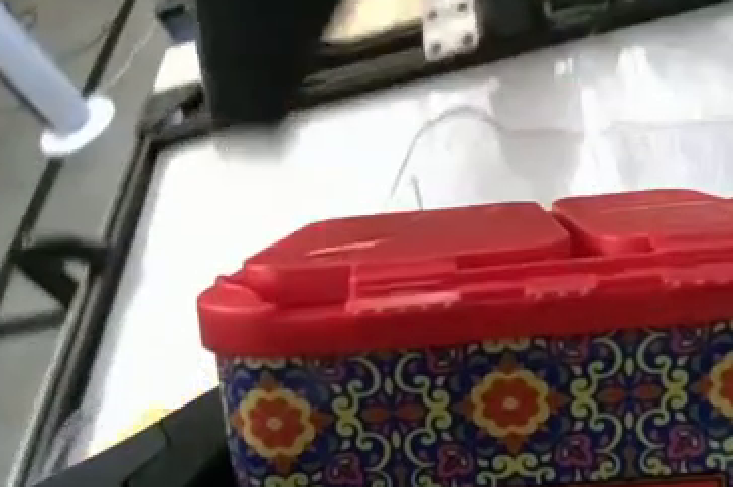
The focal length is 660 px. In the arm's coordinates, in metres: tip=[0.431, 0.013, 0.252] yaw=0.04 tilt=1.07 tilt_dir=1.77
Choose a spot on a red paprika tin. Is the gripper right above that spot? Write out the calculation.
Red paprika tin: pixel (528, 395)
Where the gripper would land: (519, 374)
Gap right in the picture ≈ 0.009 m
Gap up in the picture ≈ -0.025 m
Picture right, in the arm's axes = (cos(yaw), sin(yaw)) = (cos(0.04), sin(0.04)) = (0.999, 0.040)
Picture up, in the arm's axes = (-sin(yaw), cos(yaw)) = (-0.040, 0.999)
Move = gap right × picture right + gap up × picture up = 0.009 × (0.999, 0.040) + (-0.025) × (-0.040, 0.999) = (0.010, -0.025) m
Target = tip + move = (0.431, 0.013) + (0.010, -0.025) = (0.441, -0.012) m
Distance to move = √(0.010² + (-0.025)²) = 0.027 m
Lined up (within 0.02 m)? 0.027 ≥ 0.02, so no
